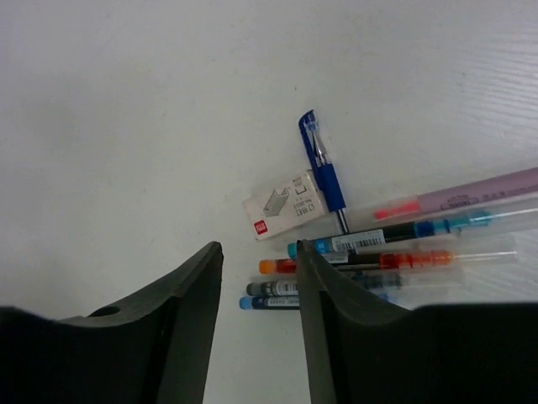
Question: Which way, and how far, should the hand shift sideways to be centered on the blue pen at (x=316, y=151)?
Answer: 34mm to the right

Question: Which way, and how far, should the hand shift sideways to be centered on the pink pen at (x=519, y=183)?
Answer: 129mm to the right

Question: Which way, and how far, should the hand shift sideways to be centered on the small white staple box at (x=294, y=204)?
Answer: 20mm to the right

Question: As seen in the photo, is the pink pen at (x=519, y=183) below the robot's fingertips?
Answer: no

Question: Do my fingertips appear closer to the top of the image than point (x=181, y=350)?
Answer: yes

